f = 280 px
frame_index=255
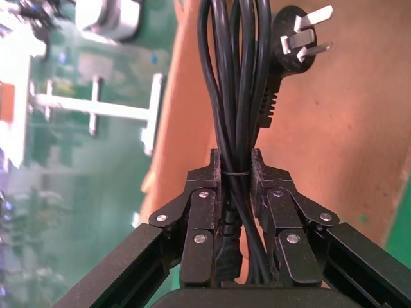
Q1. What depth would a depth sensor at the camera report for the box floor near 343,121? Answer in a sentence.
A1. The box floor near 343,121 has a depth from the camera of 0.19 m.

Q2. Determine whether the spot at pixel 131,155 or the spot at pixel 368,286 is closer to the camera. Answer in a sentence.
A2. The nearer to the camera, of the spot at pixel 131,155 and the spot at pixel 368,286, is the spot at pixel 368,286.

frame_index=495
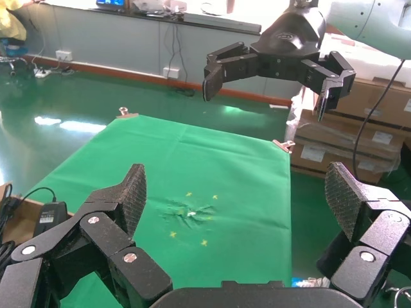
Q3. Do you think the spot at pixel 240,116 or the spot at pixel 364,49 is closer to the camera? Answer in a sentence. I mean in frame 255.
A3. Of the spot at pixel 240,116 and the spot at pixel 364,49, the camera is closer to the spot at pixel 240,116.

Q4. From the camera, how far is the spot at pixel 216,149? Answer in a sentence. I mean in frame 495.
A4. Measured from the camera, the spot at pixel 216,149 is 0.81 m away.

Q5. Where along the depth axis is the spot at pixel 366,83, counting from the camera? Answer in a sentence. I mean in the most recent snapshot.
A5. The camera is separated from the spot at pixel 366,83 by 1.54 m.

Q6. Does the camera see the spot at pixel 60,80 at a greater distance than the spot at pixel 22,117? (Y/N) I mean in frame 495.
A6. Y.

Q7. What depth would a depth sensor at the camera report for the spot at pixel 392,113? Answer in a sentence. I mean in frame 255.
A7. From the look of it, the spot at pixel 392,113 is 0.17 m from the camera.

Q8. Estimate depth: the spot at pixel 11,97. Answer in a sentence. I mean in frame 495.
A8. Relative to the camera, the spot at pixel 11,97 sits at a depth of 2.63 m.

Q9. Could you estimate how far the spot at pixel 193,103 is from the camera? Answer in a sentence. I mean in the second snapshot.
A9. The camera depth at the spot at pixel 193,103 is 2.74 m.

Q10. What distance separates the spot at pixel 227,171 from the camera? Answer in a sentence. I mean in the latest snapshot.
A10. The camera's distance to the spot at pixel 227,171 comes out to 0.73 m.

